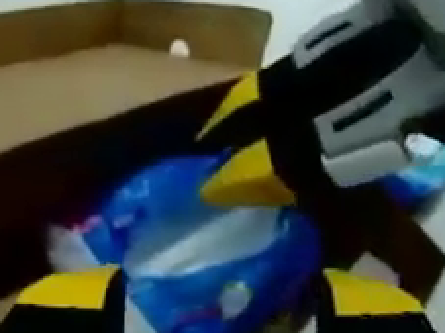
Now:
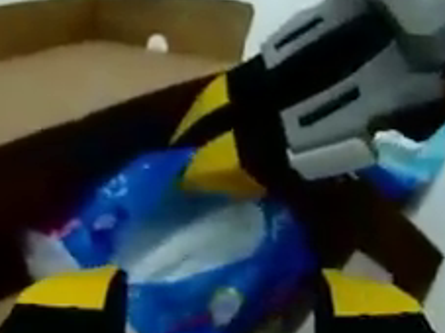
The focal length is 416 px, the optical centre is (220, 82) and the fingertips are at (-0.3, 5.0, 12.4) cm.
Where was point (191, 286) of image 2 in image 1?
[201, 280]
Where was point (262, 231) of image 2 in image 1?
[274, 231]
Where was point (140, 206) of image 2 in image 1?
[161, 206]
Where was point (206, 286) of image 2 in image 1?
[216, 281]
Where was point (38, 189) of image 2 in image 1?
[56, 190]
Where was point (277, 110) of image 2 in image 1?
[311, 117]
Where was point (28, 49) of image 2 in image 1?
[52, 52]
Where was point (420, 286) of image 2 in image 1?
[424, 288]
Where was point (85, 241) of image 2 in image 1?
[104, 238]
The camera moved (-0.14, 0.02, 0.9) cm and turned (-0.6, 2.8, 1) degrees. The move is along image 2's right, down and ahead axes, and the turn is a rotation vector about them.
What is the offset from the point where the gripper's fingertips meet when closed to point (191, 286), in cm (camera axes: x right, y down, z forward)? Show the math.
In image 1: (201, 280)
Lens distortion: large, but it mostly cancels out here
Corrected for the turn = (201, 280) rotated by (0.6, -2.8, -1) degrees = (184, 276)
Disparity in y = 276 - 286 = -10 px
Pixels from centre = 276 - 82 = 194 px
Depth = (focal length · move down - pixels from centre · move ahead) / disparity = (416 · 0.02 - 194 · 0.9) / (-10) = (8.32 - 174.6) / (-10) = -166.28 / (-10) = 16.6 cm
Right of the camera ≈ -1.3 cm
Down from the camera ≈ 8.9 cm
From the fingertips = (right, down, depth) - fingertips = (-1.3, 8.9, 16.6) - (-0.3, 5.0, 12.4) = (-1.0, 3.9, 4.2) cm
Between the fingers? no
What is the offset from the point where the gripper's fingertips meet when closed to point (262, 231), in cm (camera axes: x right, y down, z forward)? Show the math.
In image 1: (274, 231)
Lens distortion: small
Corrected for the turn = (274, 231) rotated by (0.6, -2.8, -1) degrees = (256, 225)
Disparity in x = 256 - 262 = -6 px, too small to triangulate
Depth ≈ 18.9 cm
Right of the camera ≈ 2.0 cm
Down from the camera ≈ 7.1 cm
From the fingertips = (right, down, depth) - fingertips = (2.0, 7.1, 18.9) - (-0.3, 5.0, 12.4) = (2.3, 2.1, 6.5) cm
Between the fingers? no
